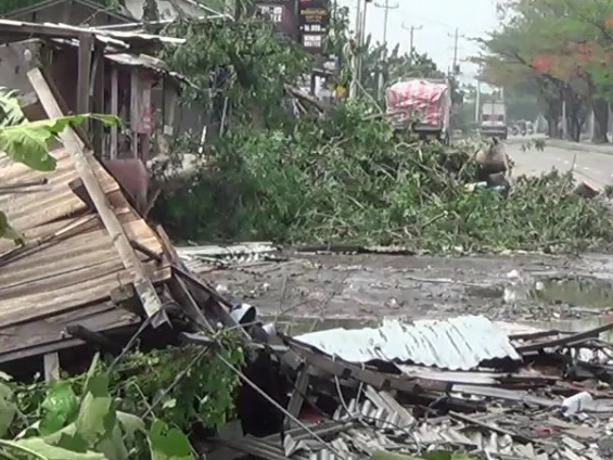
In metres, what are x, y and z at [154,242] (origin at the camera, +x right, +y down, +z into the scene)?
(-0.75, 0.06, 7.33)

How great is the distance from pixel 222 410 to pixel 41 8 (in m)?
20.7

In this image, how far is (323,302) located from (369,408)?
6735mm

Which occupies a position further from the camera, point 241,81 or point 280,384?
point 241,81

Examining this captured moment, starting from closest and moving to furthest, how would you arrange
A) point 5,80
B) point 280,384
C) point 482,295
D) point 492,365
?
1. point 280,384
2. point 492,365
3. point 5,80
4. point 482,295

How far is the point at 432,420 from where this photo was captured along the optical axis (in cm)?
840

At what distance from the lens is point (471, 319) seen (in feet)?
34.9

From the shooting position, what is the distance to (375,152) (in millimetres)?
24361

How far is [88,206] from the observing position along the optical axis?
7414 millimetres

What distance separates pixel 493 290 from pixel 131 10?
25493 millimetres

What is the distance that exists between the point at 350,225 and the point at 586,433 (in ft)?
43.3

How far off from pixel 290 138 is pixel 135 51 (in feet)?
22.0

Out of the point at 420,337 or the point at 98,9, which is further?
the point at 98,9

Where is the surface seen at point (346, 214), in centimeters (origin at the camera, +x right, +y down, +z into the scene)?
(60, -23, 2212)

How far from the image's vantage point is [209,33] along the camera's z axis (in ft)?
69.8

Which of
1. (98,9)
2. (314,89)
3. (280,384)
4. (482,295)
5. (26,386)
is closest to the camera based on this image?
(26,386)

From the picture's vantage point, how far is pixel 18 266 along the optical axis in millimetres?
7036

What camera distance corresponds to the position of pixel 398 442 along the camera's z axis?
308 inches

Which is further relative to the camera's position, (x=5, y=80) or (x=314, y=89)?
(x=314, y=89)

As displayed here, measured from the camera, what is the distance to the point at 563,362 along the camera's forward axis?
34.3 feet

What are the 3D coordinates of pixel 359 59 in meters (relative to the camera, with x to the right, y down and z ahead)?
(1.94, -6.25, 54.22)

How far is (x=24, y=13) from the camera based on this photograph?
85.3 ft

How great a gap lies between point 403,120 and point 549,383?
63.3 ft
